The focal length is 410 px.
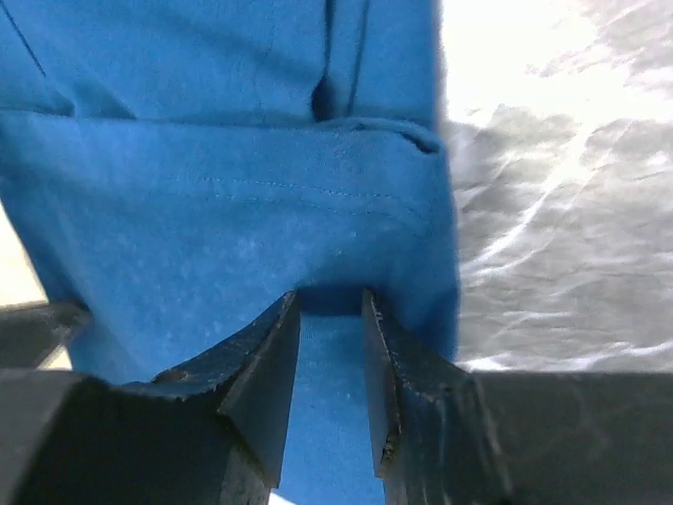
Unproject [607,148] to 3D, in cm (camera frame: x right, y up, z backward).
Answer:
(6.5, 2.5, -10.2)

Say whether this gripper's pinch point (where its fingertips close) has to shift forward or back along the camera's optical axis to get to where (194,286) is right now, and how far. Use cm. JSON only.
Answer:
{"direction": "forward", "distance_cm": 2.6}

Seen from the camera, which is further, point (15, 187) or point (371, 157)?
point (15, 187)

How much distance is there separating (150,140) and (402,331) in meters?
0.115

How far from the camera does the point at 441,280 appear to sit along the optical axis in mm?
131

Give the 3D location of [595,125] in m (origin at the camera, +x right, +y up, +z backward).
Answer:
(0.062, 0.031, -0.101)

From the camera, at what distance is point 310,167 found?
0.130 m

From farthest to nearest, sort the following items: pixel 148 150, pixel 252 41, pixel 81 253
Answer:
pixel 81 253
pixel 148 150
pixel 252 41

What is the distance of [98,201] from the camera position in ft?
0.590

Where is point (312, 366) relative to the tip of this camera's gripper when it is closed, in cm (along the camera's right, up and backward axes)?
(-0.7, -2.6, -1.0)

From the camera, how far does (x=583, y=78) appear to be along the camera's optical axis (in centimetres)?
9.9

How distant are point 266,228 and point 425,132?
0.211 ft

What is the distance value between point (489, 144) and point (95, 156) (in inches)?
6.00

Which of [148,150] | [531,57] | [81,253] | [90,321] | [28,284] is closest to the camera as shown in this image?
[531,57]

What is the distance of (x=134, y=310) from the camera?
0.648 feet

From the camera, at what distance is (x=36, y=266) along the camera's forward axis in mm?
229

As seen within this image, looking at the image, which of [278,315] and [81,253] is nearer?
[278,315]

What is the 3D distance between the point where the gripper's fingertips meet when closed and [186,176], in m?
0.070

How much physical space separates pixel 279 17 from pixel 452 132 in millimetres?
60

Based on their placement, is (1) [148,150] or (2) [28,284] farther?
(2) [28,284]

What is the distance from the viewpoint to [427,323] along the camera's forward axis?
13.9cm

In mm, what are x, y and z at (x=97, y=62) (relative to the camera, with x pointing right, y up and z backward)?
(-90, 68, -148)

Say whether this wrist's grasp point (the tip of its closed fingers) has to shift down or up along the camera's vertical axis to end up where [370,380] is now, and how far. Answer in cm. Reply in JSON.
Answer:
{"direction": "down", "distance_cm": 2.0}

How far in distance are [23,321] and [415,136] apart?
0.211 meters

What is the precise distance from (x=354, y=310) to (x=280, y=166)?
2.19 inches

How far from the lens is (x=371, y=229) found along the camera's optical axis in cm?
13.0

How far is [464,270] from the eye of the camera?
132 millimetres
